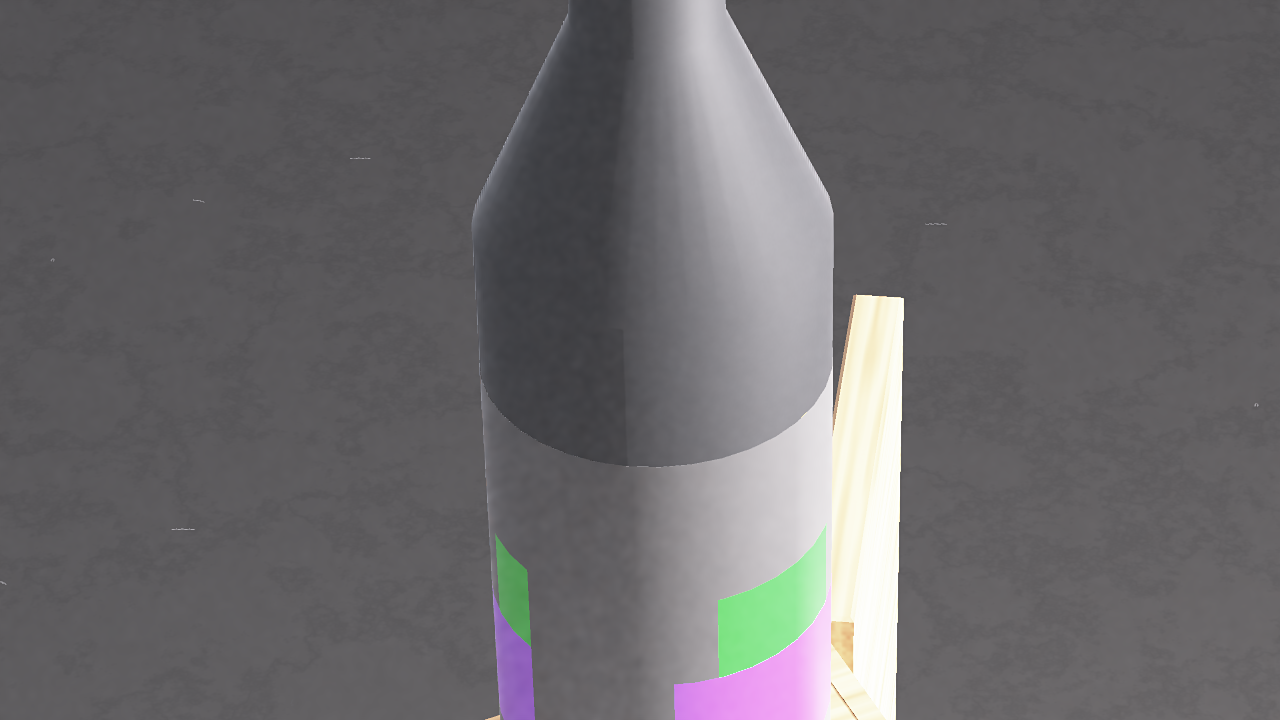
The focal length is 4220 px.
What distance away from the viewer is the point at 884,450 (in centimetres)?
113.4

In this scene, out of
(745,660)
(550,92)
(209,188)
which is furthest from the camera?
(209,188)

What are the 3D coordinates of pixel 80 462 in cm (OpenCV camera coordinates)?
(-25.6, 4.7, 193.2)

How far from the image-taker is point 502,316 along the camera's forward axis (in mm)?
874

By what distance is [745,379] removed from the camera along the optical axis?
869mm

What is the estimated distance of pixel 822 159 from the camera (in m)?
2.106

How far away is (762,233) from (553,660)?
4.70 inches

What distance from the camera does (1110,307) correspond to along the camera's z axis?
200.6 cm

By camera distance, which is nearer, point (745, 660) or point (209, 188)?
point (745, 660)

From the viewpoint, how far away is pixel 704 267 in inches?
33.60

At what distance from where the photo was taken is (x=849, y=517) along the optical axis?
3.593 feet

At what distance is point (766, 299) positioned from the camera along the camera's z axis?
861mm

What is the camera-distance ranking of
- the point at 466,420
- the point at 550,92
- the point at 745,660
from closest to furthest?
the point at 550,92 < the point at 745,660 < the point at 466,420

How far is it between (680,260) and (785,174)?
0.031m

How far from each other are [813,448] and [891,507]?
11.17 inches

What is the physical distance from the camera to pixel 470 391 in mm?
1966

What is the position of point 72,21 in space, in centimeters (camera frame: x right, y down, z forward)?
(-29.9, -17.8, 222.0)

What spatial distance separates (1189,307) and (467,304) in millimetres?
344

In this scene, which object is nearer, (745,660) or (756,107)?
(756,107)

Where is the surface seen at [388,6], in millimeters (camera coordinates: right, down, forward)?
(-133, -186, 2225)

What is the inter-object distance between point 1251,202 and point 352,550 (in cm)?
49.6

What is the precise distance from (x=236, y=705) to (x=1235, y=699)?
425 millimetres

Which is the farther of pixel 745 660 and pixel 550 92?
pixel 745 660
